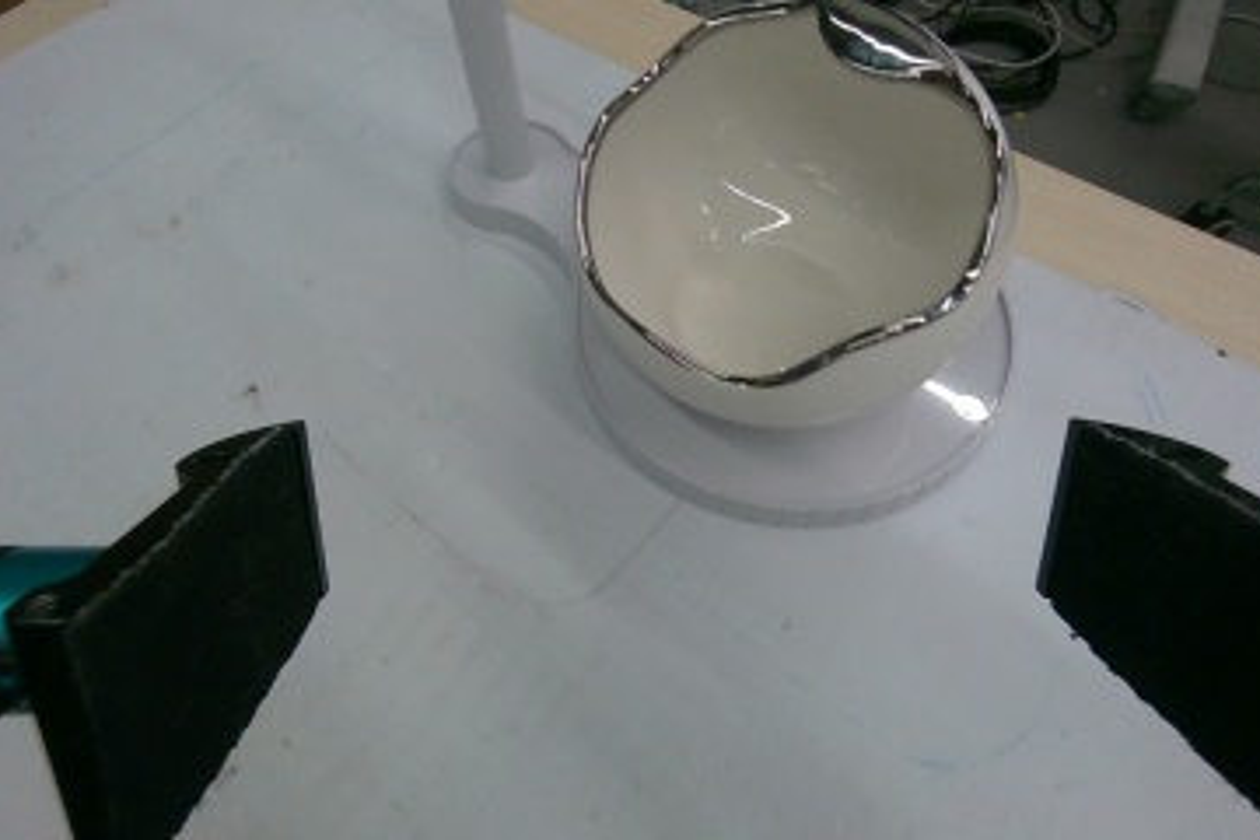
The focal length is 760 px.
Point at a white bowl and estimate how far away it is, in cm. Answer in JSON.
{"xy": [796, 183], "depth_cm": 28.3}
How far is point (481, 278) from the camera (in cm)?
33.1
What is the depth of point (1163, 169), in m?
1.182
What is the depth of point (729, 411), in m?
0.232
